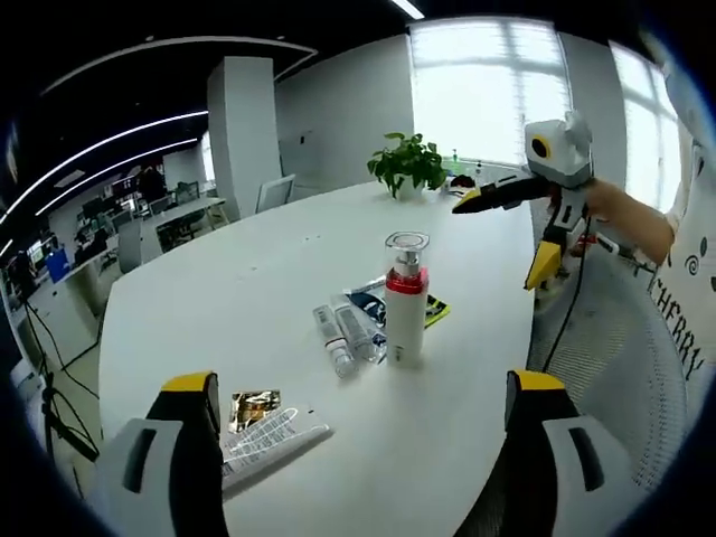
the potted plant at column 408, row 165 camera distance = 37.8 in.
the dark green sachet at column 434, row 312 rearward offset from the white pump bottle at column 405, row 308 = 5.2 in.
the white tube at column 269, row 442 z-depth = 6.7 in.
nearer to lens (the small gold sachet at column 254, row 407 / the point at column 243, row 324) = The small gold sachet at column 254, row 407.
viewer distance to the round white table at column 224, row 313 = 15.4 in.
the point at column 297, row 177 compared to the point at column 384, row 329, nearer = The point at column 384, row 329.
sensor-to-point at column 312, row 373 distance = 10.9 in.
